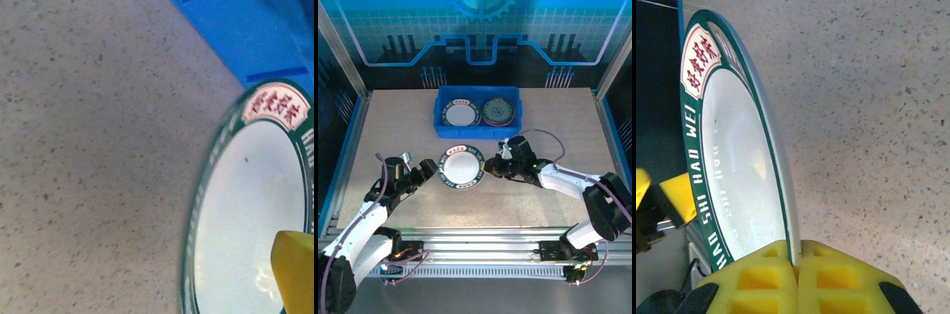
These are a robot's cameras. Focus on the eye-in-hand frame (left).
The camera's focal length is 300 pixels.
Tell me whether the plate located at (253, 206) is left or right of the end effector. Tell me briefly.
Should be right.
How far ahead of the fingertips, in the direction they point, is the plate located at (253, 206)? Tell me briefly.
7 cm in the pointing direction.
